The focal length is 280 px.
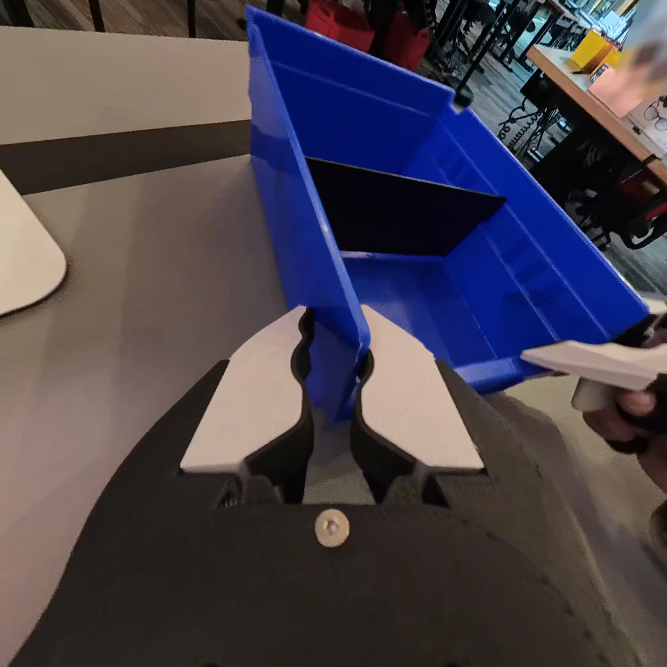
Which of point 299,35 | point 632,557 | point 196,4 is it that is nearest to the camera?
point 299,35

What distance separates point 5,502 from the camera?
0.128 meters

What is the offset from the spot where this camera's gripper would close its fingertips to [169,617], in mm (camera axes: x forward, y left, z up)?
(-103, 23, -51)

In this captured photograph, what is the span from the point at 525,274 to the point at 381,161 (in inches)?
7.94

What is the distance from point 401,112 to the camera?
285 mm

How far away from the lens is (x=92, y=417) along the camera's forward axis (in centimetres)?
15.2

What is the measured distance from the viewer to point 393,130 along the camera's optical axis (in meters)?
0.298

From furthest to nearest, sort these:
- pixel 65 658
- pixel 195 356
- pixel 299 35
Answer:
pixel 299 35, pixel 195 356, pixel 65 658

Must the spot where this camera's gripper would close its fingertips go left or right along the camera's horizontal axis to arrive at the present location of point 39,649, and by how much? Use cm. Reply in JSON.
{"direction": "left", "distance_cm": 4.2}

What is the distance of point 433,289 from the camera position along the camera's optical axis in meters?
0.281

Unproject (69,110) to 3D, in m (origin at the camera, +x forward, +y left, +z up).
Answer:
(0.229, 0.216, 0.182)

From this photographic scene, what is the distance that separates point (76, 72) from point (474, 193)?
364mm

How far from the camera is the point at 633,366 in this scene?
6.40 inches

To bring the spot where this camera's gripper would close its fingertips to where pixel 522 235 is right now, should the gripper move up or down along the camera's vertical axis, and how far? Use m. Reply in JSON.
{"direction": "up", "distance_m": 0.073}

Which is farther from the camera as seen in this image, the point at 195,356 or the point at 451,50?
the point at 451,50

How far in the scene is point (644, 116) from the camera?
115.5 cm

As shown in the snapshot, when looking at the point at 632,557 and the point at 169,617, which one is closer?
the point at 169,617

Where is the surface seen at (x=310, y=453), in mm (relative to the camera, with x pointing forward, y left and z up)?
(77, 6, -33)

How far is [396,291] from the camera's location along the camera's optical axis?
0.260m

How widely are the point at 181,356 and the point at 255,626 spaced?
0.169 metres

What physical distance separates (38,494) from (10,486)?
0.012 meters

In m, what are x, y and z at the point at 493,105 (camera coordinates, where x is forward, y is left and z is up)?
(3.312, -1.893, 2.699)

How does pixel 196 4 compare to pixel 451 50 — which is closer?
pixel 196 4

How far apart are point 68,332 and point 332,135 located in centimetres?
28.0

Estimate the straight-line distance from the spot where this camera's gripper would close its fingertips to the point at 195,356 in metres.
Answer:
0.104

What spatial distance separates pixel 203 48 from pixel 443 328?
1.419ft

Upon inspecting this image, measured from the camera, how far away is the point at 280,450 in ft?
0.220
